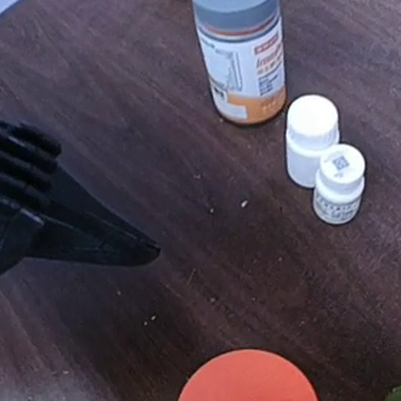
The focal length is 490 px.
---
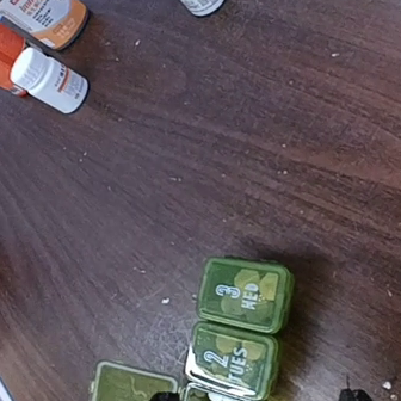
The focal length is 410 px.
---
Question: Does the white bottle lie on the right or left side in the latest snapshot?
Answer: Left

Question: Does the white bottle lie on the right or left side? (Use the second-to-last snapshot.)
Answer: Right

